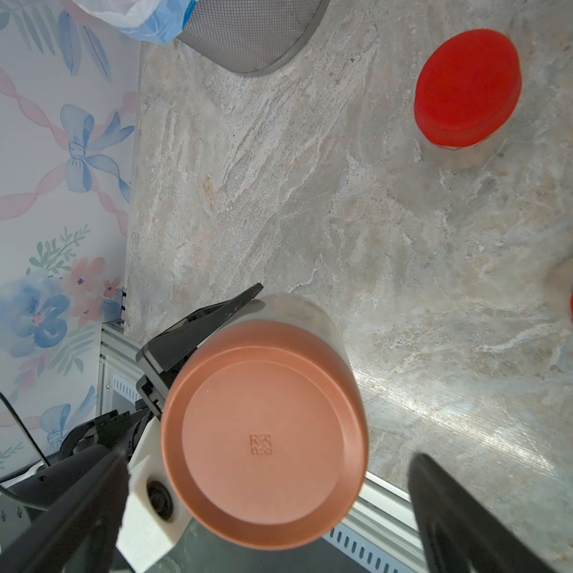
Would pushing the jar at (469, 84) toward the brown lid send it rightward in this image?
No.
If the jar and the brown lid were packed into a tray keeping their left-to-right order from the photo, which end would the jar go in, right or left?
Right.
